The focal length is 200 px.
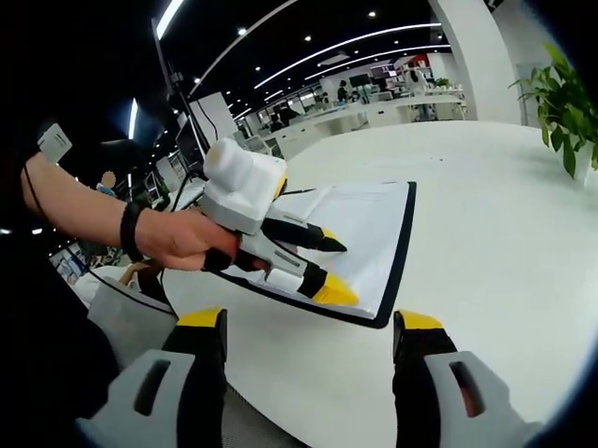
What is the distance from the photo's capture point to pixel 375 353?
0.158 m

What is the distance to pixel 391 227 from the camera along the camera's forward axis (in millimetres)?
283

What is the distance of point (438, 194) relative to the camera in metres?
0.308

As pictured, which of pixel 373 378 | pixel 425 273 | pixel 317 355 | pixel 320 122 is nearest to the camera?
pixel 373 378

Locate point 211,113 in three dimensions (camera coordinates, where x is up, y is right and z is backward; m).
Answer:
(2.755, -2.275, -3.749)

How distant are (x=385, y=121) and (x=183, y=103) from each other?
83.97 inches

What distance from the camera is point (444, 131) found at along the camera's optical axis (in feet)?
1.926

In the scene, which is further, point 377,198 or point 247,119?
point 247,119

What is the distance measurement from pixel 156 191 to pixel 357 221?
5.044 feet

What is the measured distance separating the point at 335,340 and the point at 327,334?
0.042 feet

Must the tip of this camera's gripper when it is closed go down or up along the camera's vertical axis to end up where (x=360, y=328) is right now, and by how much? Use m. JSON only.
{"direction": "down", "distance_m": 0.046}

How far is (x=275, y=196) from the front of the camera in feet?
0.576

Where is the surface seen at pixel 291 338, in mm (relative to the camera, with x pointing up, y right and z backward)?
(-130, -17, -207)

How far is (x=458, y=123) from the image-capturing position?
0.622 metres

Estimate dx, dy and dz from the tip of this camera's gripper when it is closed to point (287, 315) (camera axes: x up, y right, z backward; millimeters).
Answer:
(-52, -29, -112)

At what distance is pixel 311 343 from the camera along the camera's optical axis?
0.194 meters

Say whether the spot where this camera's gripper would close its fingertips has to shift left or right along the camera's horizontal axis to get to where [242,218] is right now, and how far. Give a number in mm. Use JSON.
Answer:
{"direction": "left", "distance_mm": 59}

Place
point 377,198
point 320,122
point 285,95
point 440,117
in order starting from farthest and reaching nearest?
point 285,95 → point 440,117 → point 320,122 → point 377,198

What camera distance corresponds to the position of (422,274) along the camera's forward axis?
8.09 inches

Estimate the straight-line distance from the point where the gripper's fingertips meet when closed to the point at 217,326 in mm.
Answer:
71

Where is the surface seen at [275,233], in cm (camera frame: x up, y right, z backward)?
(-0.7, -3.9, -24.1)

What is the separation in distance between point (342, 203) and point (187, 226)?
0.296 meters

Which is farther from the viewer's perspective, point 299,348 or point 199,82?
point 199,82

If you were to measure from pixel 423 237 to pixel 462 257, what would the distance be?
69 millimetres

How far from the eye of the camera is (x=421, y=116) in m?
3.316

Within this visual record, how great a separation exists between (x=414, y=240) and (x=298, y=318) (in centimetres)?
19.2

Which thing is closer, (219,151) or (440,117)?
(219,151)
